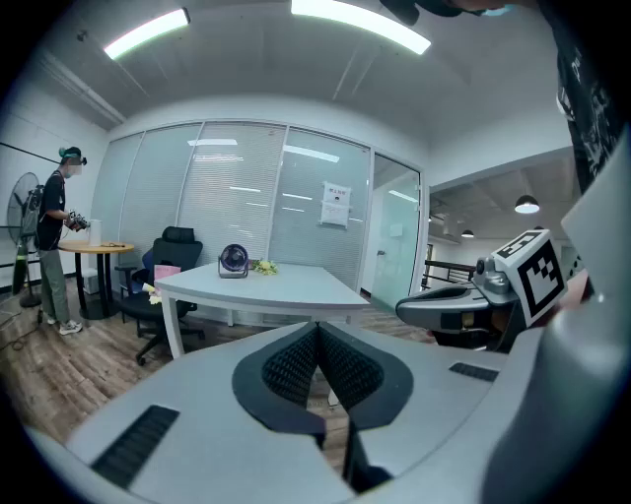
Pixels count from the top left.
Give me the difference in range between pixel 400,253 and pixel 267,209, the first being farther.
Estimated 2.4 feet.
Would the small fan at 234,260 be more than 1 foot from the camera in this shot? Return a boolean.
true
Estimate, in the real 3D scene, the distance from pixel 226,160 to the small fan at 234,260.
Straight line: 4.5 feet.
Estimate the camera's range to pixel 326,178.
Its depth is about 5.4 feet.
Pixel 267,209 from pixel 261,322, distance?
Straight line: 4.3 feet.
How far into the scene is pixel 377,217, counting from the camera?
It's 8.7 feet away.
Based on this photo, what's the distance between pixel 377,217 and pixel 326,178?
Best guess: 4.7 feet.
